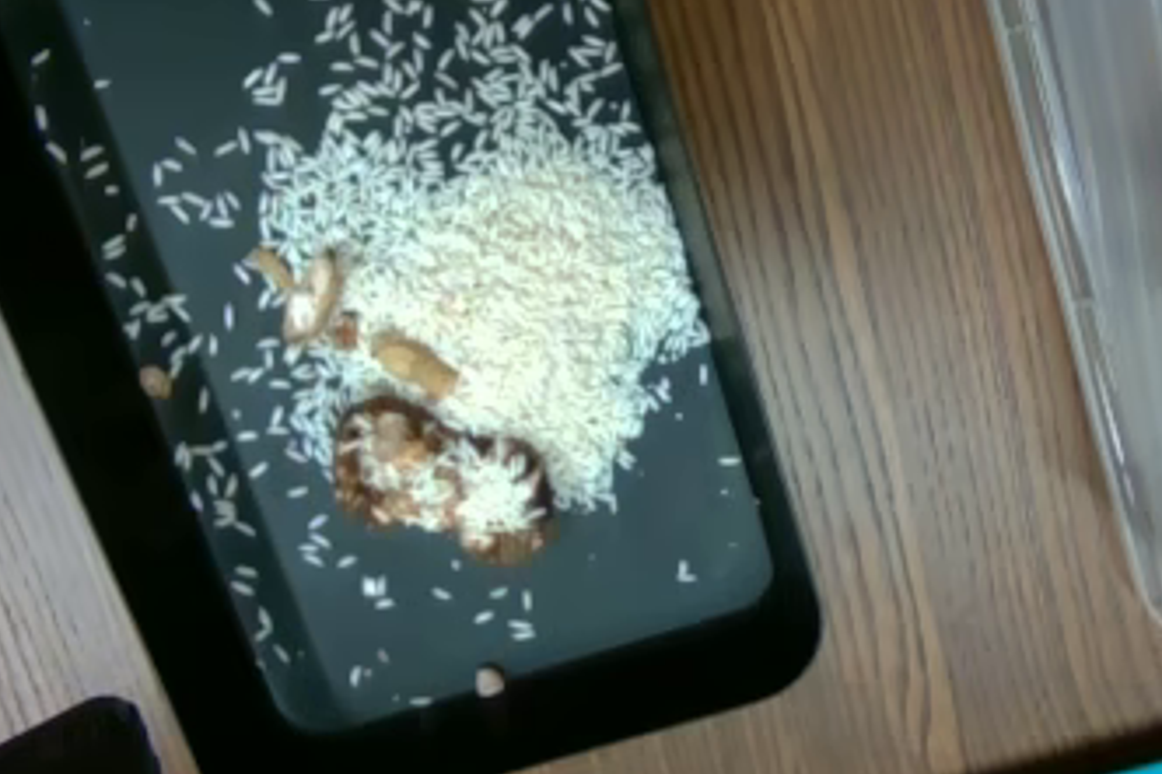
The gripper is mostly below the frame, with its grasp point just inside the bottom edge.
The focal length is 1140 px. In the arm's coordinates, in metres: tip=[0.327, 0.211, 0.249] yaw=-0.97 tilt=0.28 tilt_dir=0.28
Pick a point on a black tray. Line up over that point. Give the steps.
Black tray: pixel (75, 26)
Going straight down, the gripper lands at: (630, 314)
Offset right in the picture: about -0.154 m
Offset up in the picture: about 0.083 m
Picture right, in the arm's axes = (cos(yaw), sin(yaw)) = (cos(-0.97), sin(-0.97)) = (0.565, -0.825)
Picture up, in the arm's axes = (-sin(yaw), cos(yaw)) = (0.825, 0.565)
Move = offset right * picture right + offset up * picture up = -0.154 * (0.565, -0.825) + 0.083 * (0.825, 0.565) = (-0.019, 0.174) m
Target = tip + move = (0.327, 0.211) + (-0.019, 0.174) = (0.308, 0.385) m
Length of the move = sqrt((-0.019)^2 + 0.174^2) = 0.175 m
Lined up before moving (within 0.02 m)? 0.175 >= 0.02, so no
